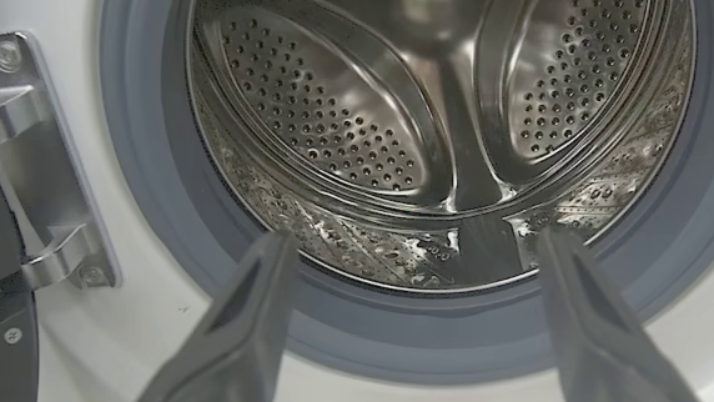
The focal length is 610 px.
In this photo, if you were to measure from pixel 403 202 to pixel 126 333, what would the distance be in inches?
17.02

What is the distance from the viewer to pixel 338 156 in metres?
0.746

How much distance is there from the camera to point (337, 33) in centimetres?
67.6

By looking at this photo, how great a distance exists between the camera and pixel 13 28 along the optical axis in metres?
0.309

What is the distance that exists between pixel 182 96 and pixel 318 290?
0.148 m

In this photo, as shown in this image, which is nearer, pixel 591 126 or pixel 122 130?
pixel 122 130

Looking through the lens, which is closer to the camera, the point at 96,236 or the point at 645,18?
the point at 96,236

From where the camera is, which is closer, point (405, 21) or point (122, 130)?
point (122, 130)

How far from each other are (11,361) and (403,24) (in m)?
0.494

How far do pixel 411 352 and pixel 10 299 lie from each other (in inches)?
8.50

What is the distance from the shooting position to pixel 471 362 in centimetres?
37.9

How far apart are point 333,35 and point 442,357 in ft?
1.357

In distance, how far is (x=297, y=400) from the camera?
406 mm

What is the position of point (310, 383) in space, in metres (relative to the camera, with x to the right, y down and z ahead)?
(-0.029, 0.117, 0.398)

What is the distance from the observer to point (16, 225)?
1.068 feet

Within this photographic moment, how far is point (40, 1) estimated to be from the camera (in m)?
0.303

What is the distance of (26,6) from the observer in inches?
11.99

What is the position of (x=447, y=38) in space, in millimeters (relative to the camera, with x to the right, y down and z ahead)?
(100, -180, 675)

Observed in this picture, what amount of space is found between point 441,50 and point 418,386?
41.0 centimetres

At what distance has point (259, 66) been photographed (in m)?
0.698

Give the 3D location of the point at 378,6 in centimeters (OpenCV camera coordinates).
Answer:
(2.4, -20.6, 65.7)
